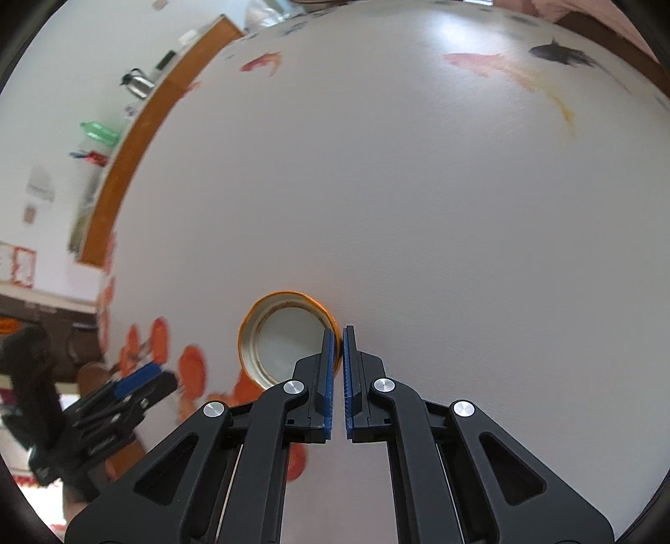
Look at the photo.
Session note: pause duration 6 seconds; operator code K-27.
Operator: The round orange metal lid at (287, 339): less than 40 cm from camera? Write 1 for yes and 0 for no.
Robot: 1
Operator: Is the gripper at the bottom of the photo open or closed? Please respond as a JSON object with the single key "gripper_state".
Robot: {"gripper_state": "closed"}
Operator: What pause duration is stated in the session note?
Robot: The stated pause duration is 6 seconds.
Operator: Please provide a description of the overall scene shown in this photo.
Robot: A dark gripper reaches over a pale surface decorated with fish and reddish-orange rounded shapes, with its fingers at a round, orange-rimmed lid. A second dark device with a blue part is visible on the left. In the background, a wood-edged surface holds several items, including a green one.
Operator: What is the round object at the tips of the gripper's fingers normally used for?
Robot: It is normally used to close and seal a jar or similar container.
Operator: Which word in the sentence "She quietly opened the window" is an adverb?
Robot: The adverb in the sentence is "quietly".
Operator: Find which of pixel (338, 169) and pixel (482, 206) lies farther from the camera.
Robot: pixel (338, 169)
